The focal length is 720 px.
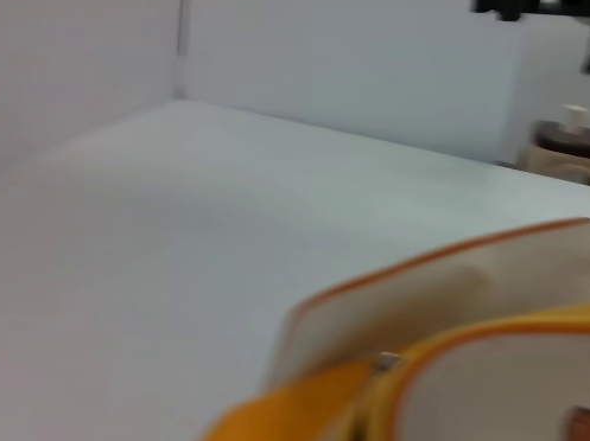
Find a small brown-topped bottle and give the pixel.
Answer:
(576, 145)

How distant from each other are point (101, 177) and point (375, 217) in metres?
0.242

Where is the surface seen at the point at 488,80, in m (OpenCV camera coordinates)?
(0.221, -0.161, 0.828)

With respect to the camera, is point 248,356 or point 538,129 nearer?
point 248,356

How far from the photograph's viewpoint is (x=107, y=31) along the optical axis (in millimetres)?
738

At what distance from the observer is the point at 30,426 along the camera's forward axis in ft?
1.089

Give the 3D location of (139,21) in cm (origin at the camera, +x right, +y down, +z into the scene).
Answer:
(-17.0, -21.8, 79.9)

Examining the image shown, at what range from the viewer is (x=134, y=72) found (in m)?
0.811

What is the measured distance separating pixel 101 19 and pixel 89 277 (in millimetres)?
353

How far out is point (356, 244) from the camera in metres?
0.569

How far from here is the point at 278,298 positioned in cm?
47.1

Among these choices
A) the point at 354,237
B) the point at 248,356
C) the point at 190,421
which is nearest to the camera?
the point at 190,421

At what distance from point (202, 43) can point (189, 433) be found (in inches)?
26.05

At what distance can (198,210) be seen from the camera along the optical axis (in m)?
0.594

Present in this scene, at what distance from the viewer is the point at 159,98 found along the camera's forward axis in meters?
0.887

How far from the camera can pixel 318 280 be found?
1.649 feet

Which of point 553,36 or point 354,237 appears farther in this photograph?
point 553,36

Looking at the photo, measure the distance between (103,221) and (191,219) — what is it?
2.63 inches
